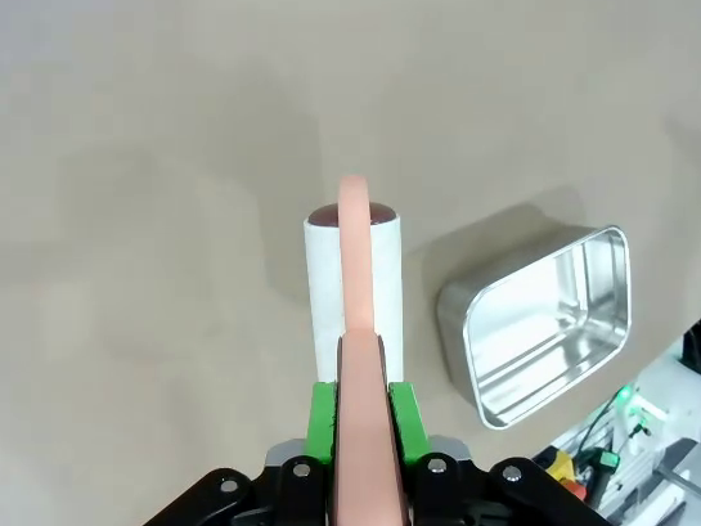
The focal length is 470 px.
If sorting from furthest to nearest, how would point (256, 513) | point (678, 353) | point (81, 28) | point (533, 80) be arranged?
point (678, 353)
point (533, 80)
point (81, 28)
point (256, 513)

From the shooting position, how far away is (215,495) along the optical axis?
0.325 feet

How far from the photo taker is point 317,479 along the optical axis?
0.107 m

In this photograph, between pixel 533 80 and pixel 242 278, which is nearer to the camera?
pixel 242 278

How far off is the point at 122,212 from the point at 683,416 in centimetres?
85.6

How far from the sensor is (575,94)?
380 millimetres

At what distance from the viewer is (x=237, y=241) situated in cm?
30.0

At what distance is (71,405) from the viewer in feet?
0.908

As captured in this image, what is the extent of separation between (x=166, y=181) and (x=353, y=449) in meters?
0.222

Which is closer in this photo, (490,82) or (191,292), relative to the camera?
(191,292)

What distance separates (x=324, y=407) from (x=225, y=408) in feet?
0.687

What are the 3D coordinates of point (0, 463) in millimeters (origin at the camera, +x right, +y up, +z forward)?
(-268, -148, 260)

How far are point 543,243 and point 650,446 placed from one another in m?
0.669

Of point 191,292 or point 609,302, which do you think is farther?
point 609,302

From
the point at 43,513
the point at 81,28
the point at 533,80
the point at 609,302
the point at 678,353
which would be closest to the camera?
the point at 81,28

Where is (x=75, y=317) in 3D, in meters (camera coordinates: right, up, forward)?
(-0.181, -0.033, 0.269)

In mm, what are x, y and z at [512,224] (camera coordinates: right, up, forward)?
(136, 33, 378)

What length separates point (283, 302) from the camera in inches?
12.61

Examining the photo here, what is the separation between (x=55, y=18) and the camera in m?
0.226

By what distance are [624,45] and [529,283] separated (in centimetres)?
27.9

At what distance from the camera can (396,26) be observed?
30.9 cm

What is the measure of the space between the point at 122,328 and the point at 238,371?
0.086 metres

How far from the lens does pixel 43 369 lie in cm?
26.5
